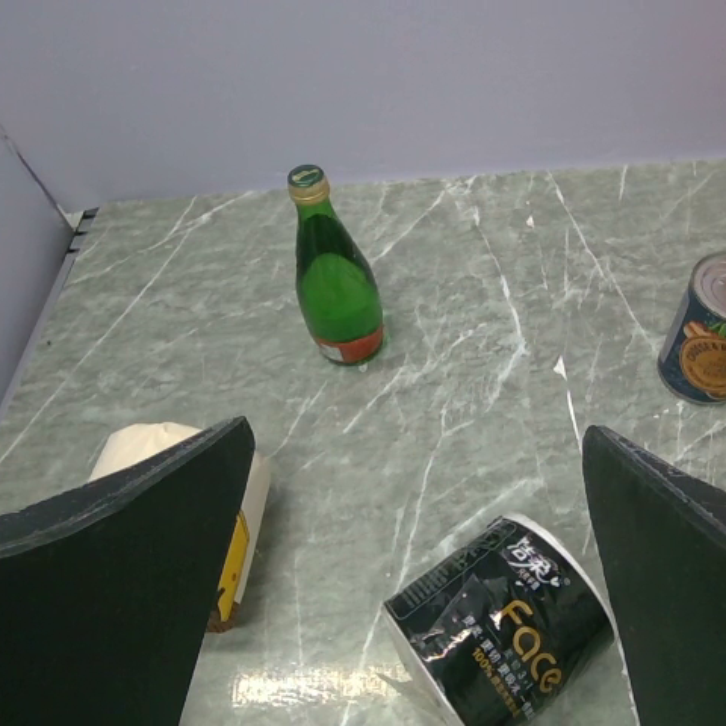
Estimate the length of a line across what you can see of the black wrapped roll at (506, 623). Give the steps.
True span ≈ 10.3 cm
Endpoints: (426, 684), (581, 568)
Span in the image = √((581 - 426)² + (684 - 568)²) = 194 px
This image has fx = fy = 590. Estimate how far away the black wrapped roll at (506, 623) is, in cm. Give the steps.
Depth = focal length · true span / span in the image = 590 · 10.3 / 194 = 31.3 cm
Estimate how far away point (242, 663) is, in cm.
39.7
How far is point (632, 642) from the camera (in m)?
0.111
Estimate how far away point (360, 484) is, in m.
0.470
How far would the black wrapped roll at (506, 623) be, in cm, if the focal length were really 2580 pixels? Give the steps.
Depth = focal length · true span / span in the image = 2580 · 10.3 / 194 = 137.0 cm
